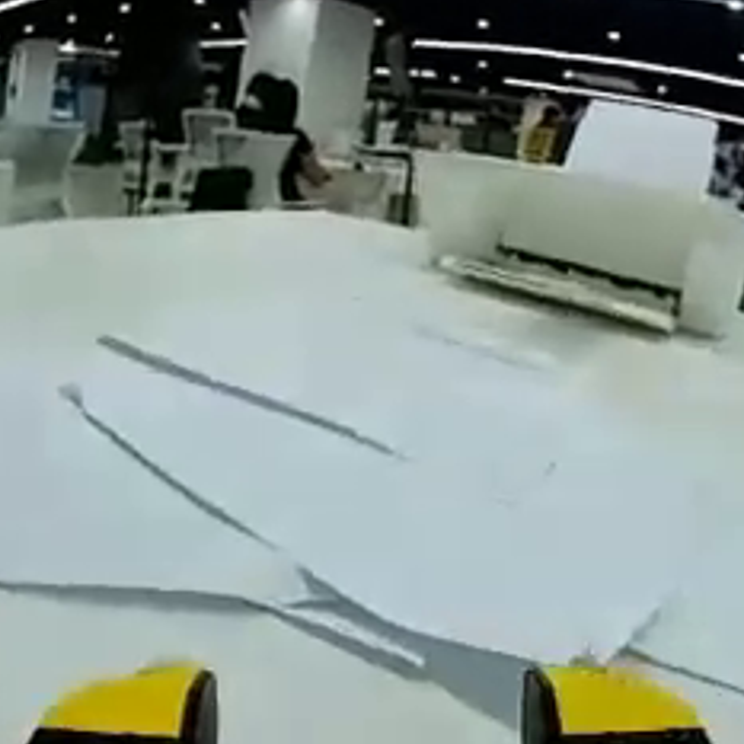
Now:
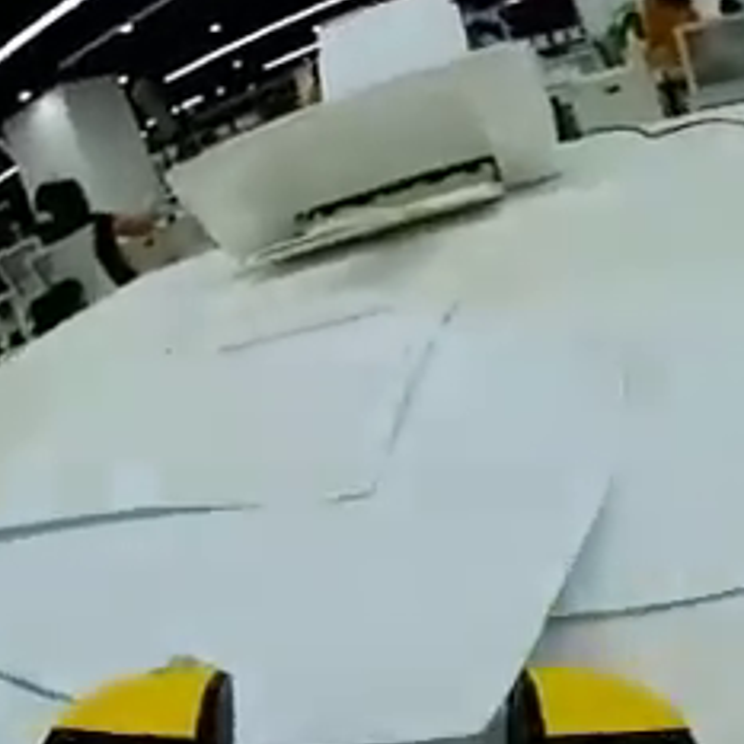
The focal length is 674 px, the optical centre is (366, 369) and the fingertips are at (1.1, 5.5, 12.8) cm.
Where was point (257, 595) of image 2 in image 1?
[398, 526]
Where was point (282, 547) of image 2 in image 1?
[432, 506]
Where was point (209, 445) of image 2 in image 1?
[384, 400]
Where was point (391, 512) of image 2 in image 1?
[516, 523]
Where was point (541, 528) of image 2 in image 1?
[617, 590]
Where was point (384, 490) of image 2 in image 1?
[520, 507]
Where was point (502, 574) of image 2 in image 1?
[580, 606]
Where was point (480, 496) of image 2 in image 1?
[588, 550]
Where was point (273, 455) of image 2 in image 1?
[438, 437]
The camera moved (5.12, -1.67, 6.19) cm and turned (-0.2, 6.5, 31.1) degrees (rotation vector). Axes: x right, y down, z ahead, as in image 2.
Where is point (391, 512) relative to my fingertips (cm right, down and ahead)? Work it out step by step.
Match in image 1: (516, 523)
Lens distortion: too large to triangulate
Depth: about 20.6 cm
Right of the camera = (x - centre x) * depth / focal length = (391 - 366) * 20.6 / 674 = 0.8 cm
Down from the camera = (y - centre y) * depth / focal length = (512 - 369) * 20.6 / 674 = 4.4 cm
From the fingertips = (right, down, depth) - fingertips = (0.8, 4.4, 20.6) - (1.1, 5.5, 12.8) = (-0.3, -1.1, 7.8) cm
Would the fingertips close on that exact spot? no
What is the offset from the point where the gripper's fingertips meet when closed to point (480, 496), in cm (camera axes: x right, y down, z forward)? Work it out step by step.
Match in image 1: (588, 550)
Lens distortion: too large to triangulate
Depth: about 19.6 cm
Right of the camera = (x - centre x) * depth / focal length = (480 - 366) * 19.6 / 674 = 3.3 cm
Down from the camera = (y - centre y) * depth / focal length = (496 - 369) * 19.6 / 674 = 3.7 cm
From the fingertips = (right, down, depth) - fingertips = (3.3, 3.7, 19.6) - (1.1, 5.5, 12.8) = (2.2, -1.8, 6.8) cm
Would the fingertips close on that exact spot? no
